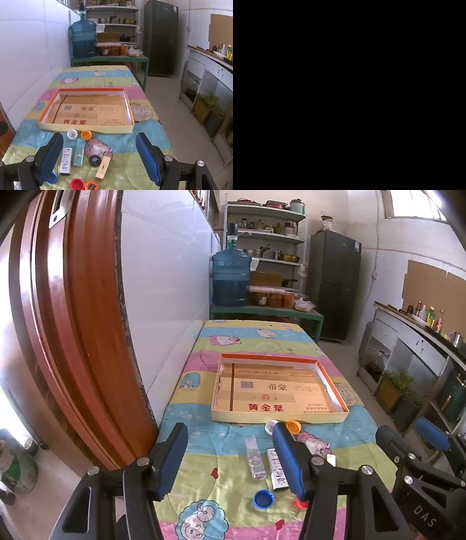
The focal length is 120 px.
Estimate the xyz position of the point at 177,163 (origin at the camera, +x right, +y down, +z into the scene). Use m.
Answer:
(0.045, 0.047, 0.067)

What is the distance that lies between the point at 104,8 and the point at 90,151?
233.9cm

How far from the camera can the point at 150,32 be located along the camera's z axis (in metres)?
1.890

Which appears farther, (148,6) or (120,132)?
(148,6)

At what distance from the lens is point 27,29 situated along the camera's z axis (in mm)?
353

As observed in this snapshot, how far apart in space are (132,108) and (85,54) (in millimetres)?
898

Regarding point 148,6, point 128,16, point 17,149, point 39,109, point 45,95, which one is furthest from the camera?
point 128,16

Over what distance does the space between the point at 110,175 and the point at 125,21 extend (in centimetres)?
234.6

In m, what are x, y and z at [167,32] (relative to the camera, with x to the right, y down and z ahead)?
(0.981, -1.145, 1.863)

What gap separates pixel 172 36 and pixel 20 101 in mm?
2403

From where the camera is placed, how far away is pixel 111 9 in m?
1.889

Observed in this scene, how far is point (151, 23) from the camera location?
1.772 metres

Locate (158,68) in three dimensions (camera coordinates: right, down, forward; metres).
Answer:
(0.841, -0.523, 2.218)

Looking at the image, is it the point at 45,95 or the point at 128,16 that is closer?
the point at 45,95

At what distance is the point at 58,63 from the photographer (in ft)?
2.530

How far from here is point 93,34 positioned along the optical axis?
108.4cm

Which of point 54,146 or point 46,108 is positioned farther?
point 46,108

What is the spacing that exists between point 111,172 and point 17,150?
0.917 ft

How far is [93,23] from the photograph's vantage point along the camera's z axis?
1.018 m

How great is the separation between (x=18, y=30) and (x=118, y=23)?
1.991 m

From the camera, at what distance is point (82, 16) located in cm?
97.9

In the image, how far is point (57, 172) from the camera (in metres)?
0.215

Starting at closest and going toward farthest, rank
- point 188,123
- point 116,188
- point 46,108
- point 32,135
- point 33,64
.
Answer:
point 116,188 < point 32,135 < point 46,108 < point 33,64 < point 188,123
